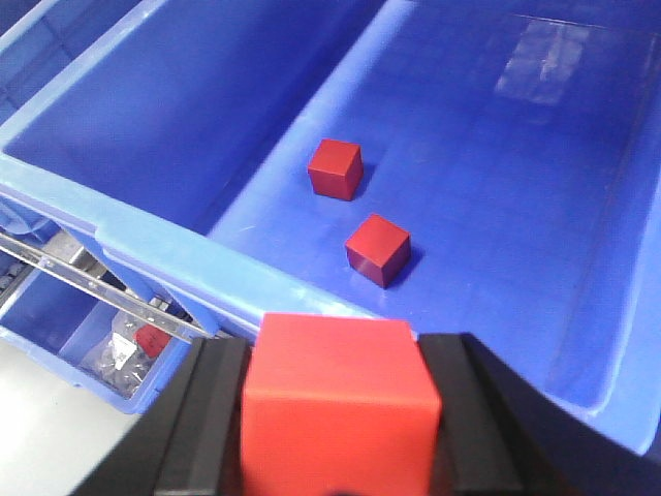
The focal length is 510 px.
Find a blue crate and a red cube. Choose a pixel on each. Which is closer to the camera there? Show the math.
Blue crate: at (156, 243), depth ≈ 23.7 cm
Red cube: at (341, 397), depth ≈ 8.4 cm
Depths: 8.4 < 23.7
Closer to the camera: red cube
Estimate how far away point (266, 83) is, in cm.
48.3
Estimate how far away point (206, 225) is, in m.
0.454
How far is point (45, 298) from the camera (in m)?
0.909
